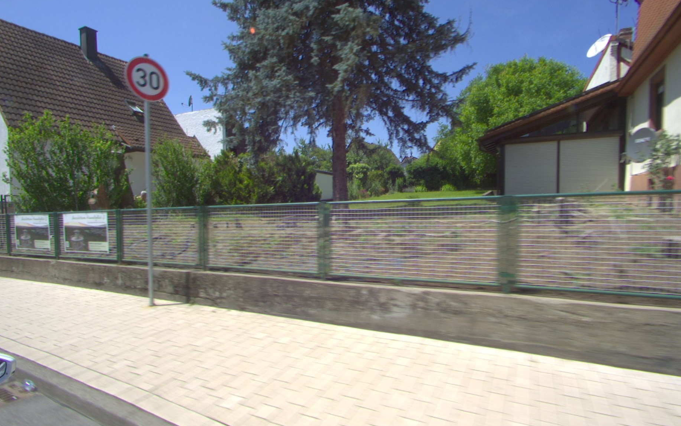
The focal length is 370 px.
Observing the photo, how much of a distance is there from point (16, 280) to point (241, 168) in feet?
31.0

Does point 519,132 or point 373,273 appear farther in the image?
point 519,132

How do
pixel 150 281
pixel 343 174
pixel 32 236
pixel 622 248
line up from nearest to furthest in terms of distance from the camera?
1. pixel 622 248
2. pixel 150 281
3. pixel 32 236
4. pixel 343 174

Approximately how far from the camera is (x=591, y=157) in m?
13.5

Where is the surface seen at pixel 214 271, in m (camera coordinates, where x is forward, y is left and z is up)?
(5.25, 1.81, -0.81)

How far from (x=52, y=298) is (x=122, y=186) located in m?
5.81

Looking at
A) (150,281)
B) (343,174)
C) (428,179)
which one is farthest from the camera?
(428,179)

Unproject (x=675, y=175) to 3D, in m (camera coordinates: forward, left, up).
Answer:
(8.49, -7.76, 0.83)

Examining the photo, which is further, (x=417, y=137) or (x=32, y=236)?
(x=417, y=137)

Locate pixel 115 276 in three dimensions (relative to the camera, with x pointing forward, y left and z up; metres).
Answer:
(6.21, 3.85, -1.04)

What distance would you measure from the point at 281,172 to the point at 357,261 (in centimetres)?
1262

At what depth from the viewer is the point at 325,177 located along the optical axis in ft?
82.1

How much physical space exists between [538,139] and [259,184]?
10940 millimetres

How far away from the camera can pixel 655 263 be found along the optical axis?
3492mm

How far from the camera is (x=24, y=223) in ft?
25.5

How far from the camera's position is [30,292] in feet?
20.8

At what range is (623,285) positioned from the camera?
3322 mm

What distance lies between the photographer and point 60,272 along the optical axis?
23.1ft

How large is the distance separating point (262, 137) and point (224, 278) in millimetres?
8598

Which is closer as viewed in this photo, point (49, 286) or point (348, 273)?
point (348, 273)

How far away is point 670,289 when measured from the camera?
3.12 meters

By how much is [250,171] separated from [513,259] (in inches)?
486

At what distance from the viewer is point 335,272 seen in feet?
15.2
